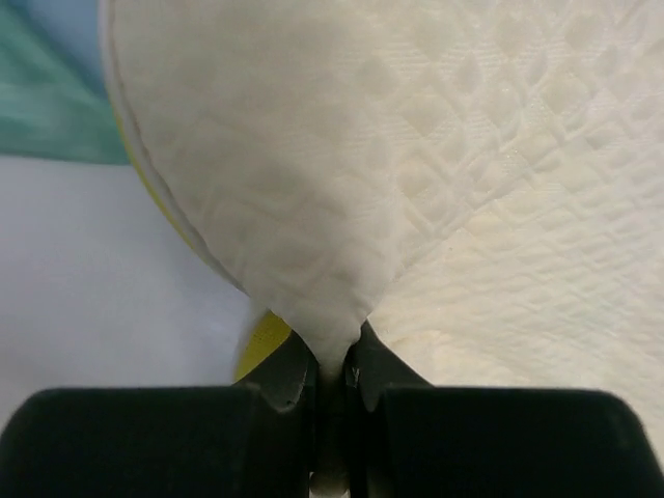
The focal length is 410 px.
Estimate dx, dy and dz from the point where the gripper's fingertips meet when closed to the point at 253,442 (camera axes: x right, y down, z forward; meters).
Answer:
(-0.006, -0.004, -0.108)

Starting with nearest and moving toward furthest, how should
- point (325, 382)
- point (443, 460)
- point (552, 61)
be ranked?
1. point (443, 460)
2. point (325, 382)
3. point (552, 61)

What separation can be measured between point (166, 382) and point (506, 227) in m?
0.24

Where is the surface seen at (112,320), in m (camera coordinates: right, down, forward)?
(-0.148, 0.045, 0.267)

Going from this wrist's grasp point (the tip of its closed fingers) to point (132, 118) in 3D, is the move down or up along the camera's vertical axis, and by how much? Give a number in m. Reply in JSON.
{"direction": "up", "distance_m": 0.075}

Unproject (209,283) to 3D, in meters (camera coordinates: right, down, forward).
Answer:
(-0.085, 0.021, 0.270)

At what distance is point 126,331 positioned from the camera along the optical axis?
0.887 feet

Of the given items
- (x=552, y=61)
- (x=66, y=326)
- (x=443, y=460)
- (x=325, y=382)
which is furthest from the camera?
(x=66, y=326)

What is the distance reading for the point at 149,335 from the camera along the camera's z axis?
10.76 inches

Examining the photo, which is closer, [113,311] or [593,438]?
[593,438]

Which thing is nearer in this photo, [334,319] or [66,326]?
[334,319]

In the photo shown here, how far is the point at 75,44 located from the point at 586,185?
287 millimetres

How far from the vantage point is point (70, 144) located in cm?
23.7

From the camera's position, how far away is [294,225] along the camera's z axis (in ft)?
0.47

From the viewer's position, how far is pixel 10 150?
9.18 inches

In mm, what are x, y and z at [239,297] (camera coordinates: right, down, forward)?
(-66, 31, 275)

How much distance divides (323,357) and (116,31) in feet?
0.47

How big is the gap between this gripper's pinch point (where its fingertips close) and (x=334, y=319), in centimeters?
3.0

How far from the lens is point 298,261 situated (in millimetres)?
138

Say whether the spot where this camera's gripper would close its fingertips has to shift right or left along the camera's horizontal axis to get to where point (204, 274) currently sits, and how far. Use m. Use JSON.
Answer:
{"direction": "left", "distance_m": 0.085}

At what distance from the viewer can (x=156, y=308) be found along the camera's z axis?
269 millimetres

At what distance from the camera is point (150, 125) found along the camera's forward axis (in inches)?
6.25

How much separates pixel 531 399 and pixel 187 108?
0.525 feet

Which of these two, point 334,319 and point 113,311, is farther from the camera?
point 113,311

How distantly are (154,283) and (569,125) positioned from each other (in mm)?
256

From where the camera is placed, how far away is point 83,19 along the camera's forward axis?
223 mm

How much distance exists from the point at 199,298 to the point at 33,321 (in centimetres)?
10.6
